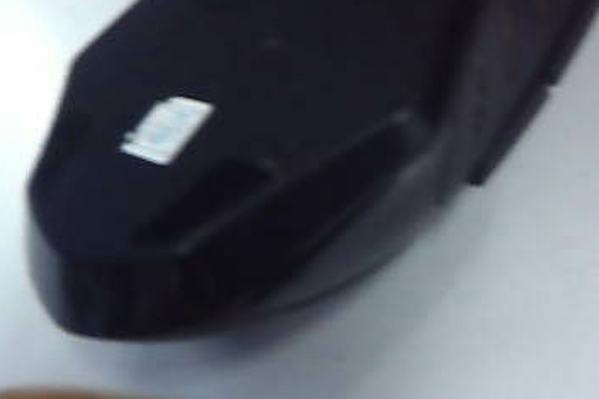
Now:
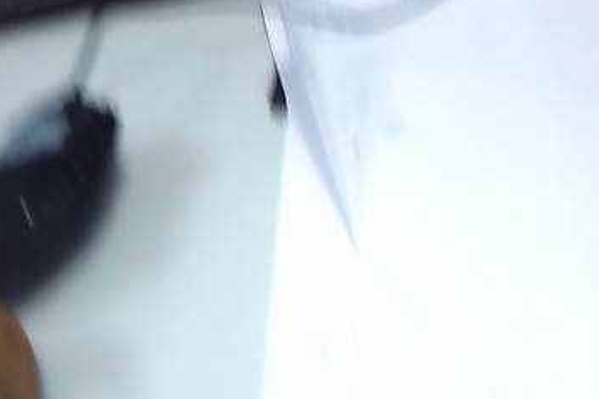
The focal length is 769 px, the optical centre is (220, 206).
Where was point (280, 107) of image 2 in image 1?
out of view
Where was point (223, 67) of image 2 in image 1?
out of view
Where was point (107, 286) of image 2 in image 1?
[511, 311]
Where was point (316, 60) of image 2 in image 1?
out of view
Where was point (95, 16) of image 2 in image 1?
out of view
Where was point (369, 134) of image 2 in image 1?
out of view
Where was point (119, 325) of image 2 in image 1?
out of view
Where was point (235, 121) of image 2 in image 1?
out of view
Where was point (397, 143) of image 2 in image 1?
out of view
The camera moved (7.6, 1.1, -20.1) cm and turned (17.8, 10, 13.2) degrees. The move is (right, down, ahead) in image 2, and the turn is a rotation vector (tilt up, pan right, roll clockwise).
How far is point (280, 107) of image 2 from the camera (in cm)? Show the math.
In image 1: out of view, so can't triangulate
Estimated depth ≈ 38.7 cm
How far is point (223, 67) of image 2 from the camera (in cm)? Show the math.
In image 1: out of view, so can't triangulate
Estimated depth ≈ 42.6 cm
